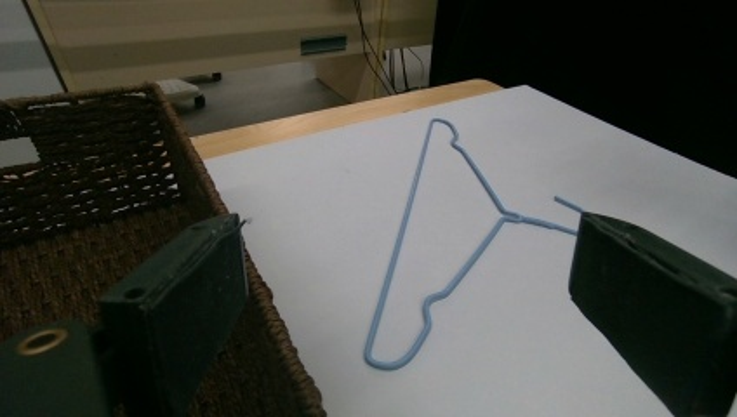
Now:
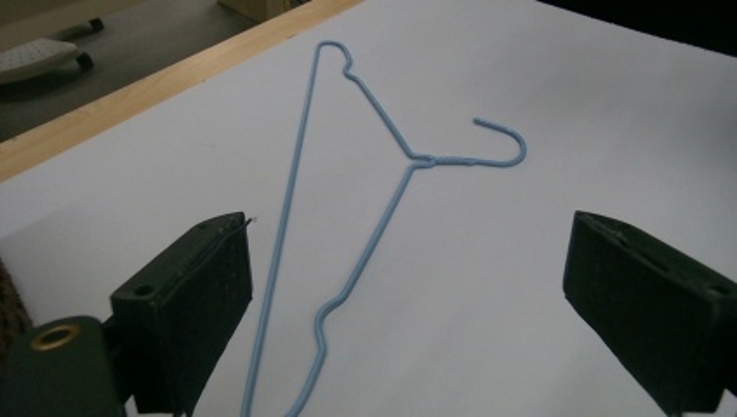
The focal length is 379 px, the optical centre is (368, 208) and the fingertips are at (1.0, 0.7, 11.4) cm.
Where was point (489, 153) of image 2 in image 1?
[565, 223]
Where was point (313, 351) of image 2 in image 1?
[421, 323]
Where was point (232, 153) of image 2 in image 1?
[362, 180]
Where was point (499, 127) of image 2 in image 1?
[574, 207]
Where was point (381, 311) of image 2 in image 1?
[475, 310]
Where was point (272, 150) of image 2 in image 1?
[393, 184]
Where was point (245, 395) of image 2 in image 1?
[368, 340]
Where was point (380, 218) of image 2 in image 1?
[476, 248]
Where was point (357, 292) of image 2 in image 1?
[456, 292]
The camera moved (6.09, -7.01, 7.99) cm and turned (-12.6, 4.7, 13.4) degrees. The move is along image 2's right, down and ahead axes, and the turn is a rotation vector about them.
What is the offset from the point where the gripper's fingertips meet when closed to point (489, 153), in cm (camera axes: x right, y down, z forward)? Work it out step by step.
Same point in image 1: (565, 223)
Lens distortion: small
With the camera's turn undone = (565, 223) rotated by (12.6, -4.7, -13.4) degrees = (521, 98)
Disparity in y = 98 - 153 = -55 px
Pixels from centre = 98 - 208 = -110 px
Depth = (focal length · move down - pixels from centre · move ahead) / disparity = (379 · (-7.01) - (-110) · 7.99) / (-55) = (-2656.79 - (-878.9)) / (-55) = -1777.89 / (-55) = 32.3 cm
Right of the camera = (x - centre x) · depth / focal length = (489 - 368) · 32.3 / 379 = 10.3 cm
Down from the camera = (y - centre y) · depth / focal length = (153 - 208) · 32.3 / 379 = -4.7 cm
From the fingertips = (right, down, depth) - fingertips = (10.3, -4.7, 32.3) - (1.0, 0.7, 11.4) = (9.3, -5.4, 20.9) cm
Would the fingertips close on that exact spot? no
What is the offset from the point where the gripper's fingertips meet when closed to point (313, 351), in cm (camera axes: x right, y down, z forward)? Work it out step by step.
Same point in image 1: (421, 323)
Lens distortion: small
With the camera's turn undone = (421, 323) rotated by (12.6, -4.7, -13.4) degrees = (403, 225)
Disparity in y = 225 - 351 = -126 px
Pixels from centre = 225 - 208 = 17 px
Depth = (focal length · move down - pixels from centre · move ahead) / disparity = (379 · (-7.01) - 17 · 7.99) / (-126) = (-2656.79 - 135.83) / (-126) = -2792.62 / (-126) = 22.2 cm
Right of the camera = (x - centre x) · depth / focal length = (313 - 368) · 22.2 / 379 = -3.2 cm
Down from the camera = (y - centre y) · depth / focal length = (351 - 208) · 22.2 / 379 = 8.4 cm
From the fingertips = (right, down, depth) - fingertips = (-3.2, 8.4, 22.2) - (1.0, 0.7, 11.4) = (-4.2, 7.7, 10.8) cm
Would the fingertips close on that exact spot? no
